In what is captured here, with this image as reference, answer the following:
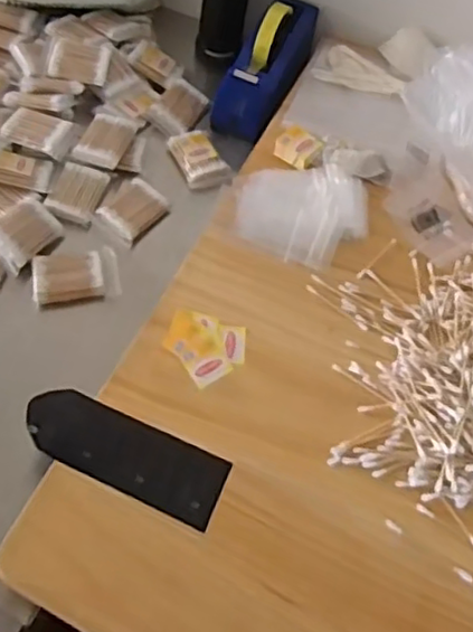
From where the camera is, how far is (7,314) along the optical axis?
73.0 centimetres

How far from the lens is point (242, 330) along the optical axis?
2.270 ft

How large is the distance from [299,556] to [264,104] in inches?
20.36

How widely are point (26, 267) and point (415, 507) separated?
44.0 centimetres

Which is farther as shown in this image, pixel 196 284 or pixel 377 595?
pixel 196 284

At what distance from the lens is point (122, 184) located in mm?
840

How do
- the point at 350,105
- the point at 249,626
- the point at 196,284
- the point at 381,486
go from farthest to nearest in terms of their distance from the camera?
the point at 350,105, the point at 196,284, the point at 381,486, the point at 249,626

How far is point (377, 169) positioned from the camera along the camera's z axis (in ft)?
2.648

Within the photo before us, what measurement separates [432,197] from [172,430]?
398 millimetres

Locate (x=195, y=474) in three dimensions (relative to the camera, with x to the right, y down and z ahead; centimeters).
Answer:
(-3.6, 12.9, 61.6)

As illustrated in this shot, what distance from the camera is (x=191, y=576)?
0.571 m

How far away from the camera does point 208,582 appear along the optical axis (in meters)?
0.572

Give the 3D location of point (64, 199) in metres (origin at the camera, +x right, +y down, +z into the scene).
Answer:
(-0.200, -0.135, 0.782)

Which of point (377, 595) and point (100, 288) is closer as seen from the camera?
point (377, 595)

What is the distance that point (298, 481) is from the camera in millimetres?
628

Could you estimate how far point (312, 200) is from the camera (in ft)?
2.501

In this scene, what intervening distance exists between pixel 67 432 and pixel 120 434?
45mm

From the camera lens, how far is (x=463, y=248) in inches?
29.99

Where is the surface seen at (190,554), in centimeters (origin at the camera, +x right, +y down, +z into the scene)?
(-3.7, 18.0, 58.0)

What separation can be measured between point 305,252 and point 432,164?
0.665 feet

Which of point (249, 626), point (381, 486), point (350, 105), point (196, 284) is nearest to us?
point (249, 626)

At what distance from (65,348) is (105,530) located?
0.221 meters
